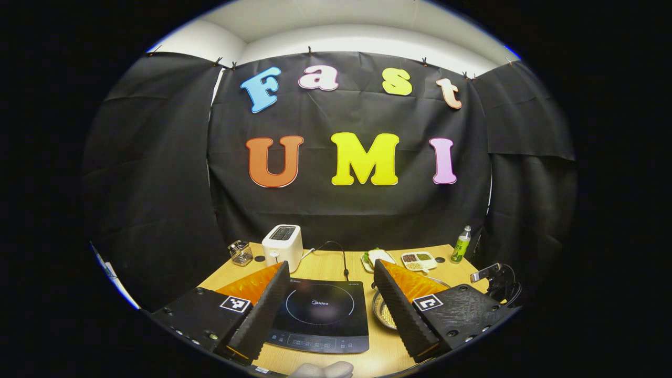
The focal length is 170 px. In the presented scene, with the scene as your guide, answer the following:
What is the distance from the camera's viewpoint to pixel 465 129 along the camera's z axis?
68.6 cm

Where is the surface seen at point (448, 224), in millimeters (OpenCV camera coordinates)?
(657, 213, 794)

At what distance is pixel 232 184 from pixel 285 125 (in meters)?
0.45

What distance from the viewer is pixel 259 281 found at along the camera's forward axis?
0.10 meters

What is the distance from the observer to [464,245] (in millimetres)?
506

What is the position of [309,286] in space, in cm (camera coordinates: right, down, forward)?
(-8.1, 33.8, 44.8)

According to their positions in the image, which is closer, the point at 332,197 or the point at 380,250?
the point at 380,250

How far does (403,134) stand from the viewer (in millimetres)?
730

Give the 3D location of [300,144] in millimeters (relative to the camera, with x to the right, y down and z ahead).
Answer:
(-166, -256, 748)

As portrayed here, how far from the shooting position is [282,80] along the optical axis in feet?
2.21

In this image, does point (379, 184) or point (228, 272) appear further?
point (379, 184)

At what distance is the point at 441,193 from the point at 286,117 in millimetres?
908

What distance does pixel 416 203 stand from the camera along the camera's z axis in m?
0.79

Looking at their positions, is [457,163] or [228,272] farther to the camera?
[457,163]

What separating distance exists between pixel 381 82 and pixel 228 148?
91.1cm

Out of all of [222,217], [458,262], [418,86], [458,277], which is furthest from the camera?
[222,217]

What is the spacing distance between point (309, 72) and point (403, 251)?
114.5cm

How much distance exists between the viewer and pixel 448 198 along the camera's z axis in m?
0.77

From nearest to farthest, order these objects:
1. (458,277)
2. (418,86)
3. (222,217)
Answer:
(458,277), (418,86), (222,217)

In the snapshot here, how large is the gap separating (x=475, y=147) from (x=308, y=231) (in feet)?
3.64

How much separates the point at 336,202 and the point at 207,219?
28.55 inches

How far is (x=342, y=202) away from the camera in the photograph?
2.620 feet

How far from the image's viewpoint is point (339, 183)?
0.78 m
